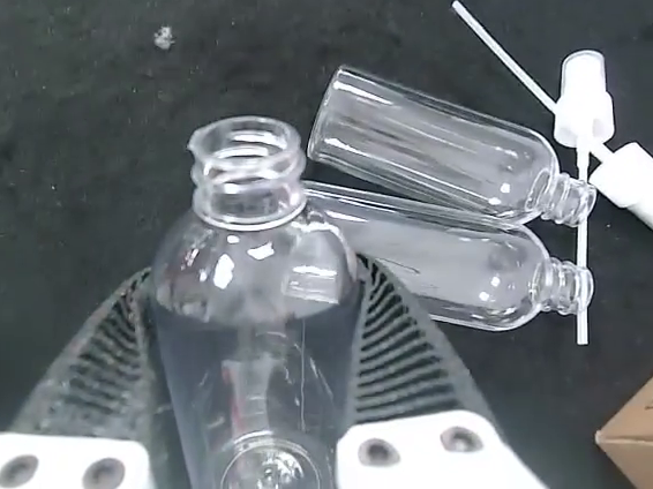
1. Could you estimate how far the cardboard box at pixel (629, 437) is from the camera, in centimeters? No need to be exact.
That's 18 centimeters.
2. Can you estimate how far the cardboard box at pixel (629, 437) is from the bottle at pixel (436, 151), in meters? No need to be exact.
About 0.12 meters apart.
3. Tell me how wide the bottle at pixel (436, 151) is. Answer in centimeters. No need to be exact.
Close to 4 centimeters.
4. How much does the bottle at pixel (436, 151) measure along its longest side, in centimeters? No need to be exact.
Around 11 centimeters, longest side.
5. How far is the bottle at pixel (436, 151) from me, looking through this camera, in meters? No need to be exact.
I'd estimate 0.20 meters.
